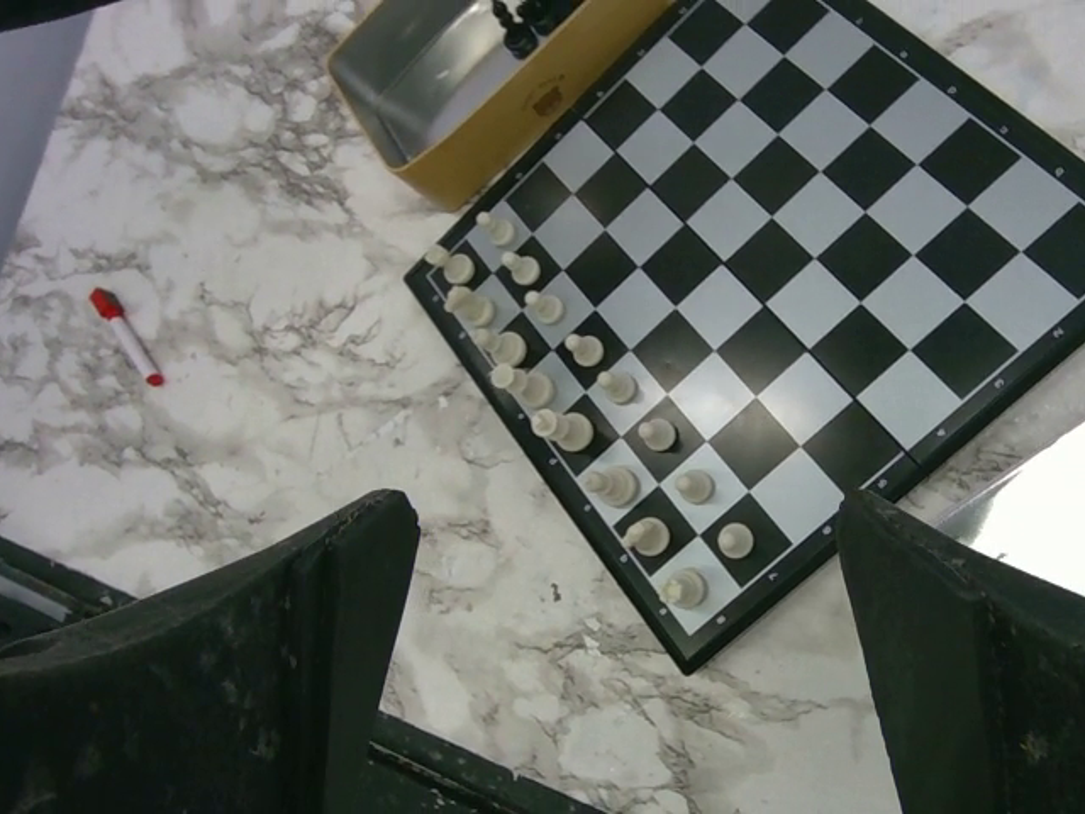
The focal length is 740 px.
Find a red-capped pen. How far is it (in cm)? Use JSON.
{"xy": [107, 306], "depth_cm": 54.2}
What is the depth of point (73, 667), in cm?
6.3
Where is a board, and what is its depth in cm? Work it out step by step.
Position in the image: (831, 250)
Endpoints: (536, 466), (980, 88)
Size in the image = √((980 - 536)² + (466 - 88)²) = 583 px
Physical size ≈ 28.1 cm
Depth = focal length · physical size / size in the image = 740 · 28.1 / 583 = 35.7 cm
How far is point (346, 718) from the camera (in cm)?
11.4
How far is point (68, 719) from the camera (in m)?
0.061
